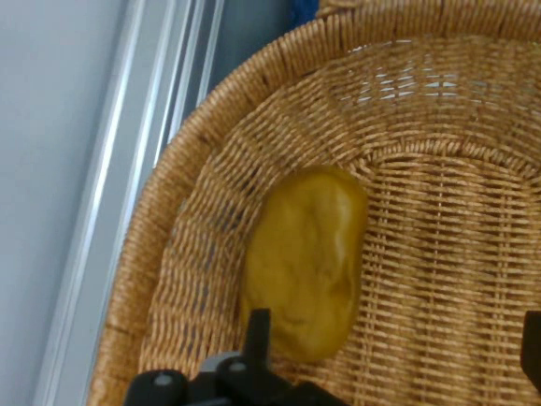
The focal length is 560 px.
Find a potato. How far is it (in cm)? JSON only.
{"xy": [307, 261], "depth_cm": 24.5}
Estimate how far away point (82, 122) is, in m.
0.43
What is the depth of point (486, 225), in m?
0.28
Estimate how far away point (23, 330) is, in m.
0.39
